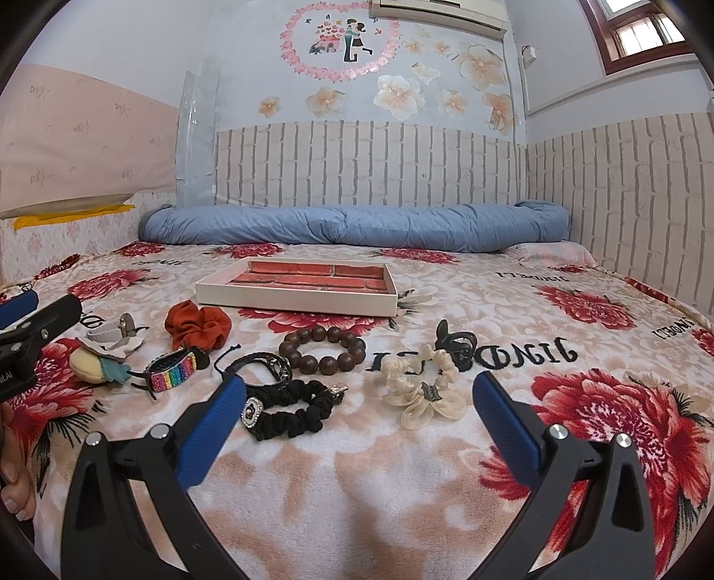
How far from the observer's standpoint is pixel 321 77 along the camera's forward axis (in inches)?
46.41

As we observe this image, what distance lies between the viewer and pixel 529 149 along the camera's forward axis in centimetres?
123.4

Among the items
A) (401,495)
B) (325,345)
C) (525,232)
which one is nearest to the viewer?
(401,495)

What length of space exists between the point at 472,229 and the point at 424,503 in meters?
1.029

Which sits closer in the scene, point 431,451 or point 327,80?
point 431,451

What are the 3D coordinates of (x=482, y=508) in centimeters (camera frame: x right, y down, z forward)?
(7.2, 12.4, 10.9)

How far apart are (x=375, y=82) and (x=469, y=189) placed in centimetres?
80.4

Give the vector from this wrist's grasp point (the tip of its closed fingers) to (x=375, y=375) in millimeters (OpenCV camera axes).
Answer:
(16, 44, 130)

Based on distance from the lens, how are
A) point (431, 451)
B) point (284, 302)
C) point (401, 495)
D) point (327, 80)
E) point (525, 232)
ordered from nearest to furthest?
1. point (401, 495)
2. point (431, 451)
3. point (284, 302)
4. point (525, 232)
5. point (327, 80)

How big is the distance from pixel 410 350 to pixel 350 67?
5.170 feet

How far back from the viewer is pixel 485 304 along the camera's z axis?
0.461 metres

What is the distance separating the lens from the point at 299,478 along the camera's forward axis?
131mm

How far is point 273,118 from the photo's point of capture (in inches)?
49.35

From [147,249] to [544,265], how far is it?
1.636 meters

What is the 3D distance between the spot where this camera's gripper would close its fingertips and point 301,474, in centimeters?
7.9

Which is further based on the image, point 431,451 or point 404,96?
point 404,96

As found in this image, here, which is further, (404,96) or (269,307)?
(404,96)

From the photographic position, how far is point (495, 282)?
610 mm

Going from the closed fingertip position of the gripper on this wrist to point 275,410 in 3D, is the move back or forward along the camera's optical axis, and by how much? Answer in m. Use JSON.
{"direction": "forward", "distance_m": 0.065}

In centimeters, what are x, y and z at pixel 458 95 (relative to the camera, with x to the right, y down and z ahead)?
(57.5, -112.6, 119.2)

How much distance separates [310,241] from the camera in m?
1.033

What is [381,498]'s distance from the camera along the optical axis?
0.123m

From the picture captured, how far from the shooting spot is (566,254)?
870 mm

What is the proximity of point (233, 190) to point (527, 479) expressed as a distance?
1654 mm

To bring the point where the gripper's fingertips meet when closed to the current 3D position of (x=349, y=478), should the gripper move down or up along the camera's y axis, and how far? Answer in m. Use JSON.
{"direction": "down", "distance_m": 0.074}

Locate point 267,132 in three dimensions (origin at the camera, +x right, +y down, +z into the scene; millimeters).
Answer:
(-498, -888, 1282)

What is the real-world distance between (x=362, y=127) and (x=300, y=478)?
1.516m
